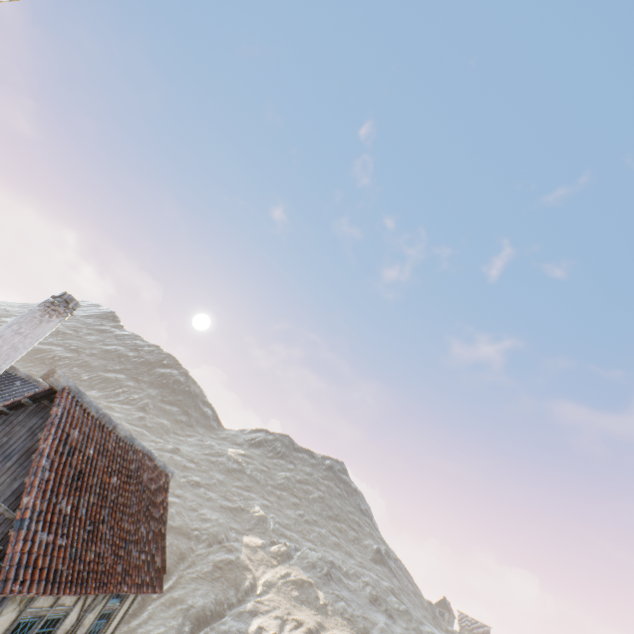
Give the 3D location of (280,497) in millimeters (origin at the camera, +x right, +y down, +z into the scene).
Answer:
(-8867, 44285, 77422)

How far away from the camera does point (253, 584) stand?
39.1 meters

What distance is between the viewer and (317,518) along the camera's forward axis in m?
77.8

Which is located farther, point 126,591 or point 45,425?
point 126,591

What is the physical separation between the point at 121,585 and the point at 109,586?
0.62m

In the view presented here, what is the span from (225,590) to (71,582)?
125ft

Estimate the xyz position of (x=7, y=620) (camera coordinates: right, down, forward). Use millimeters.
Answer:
(-5660, 5572, 5827)

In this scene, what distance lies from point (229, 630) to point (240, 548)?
16087 millimetres

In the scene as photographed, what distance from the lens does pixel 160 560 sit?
10999 mm

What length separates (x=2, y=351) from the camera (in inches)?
323

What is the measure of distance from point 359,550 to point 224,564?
48.4m

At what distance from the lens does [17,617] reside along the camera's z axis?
5999mm

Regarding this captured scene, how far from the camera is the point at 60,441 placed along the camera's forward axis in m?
7.09

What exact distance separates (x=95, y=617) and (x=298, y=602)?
4236 cm

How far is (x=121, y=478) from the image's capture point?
368 inches

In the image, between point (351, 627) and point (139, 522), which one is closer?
point (139, 522)

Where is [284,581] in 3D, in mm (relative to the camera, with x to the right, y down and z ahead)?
(-4347, 35578, 42566)

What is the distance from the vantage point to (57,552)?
252 inches

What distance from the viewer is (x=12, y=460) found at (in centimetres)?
666

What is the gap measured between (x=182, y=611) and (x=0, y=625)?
32.5m

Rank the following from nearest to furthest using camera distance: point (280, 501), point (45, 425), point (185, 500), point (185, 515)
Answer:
point (45, 425)
point (185, 515)
point (185, 500)
point (280, 501)

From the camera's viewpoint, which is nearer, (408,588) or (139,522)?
(139,522)

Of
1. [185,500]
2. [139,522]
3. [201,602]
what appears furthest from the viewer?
[185,500]
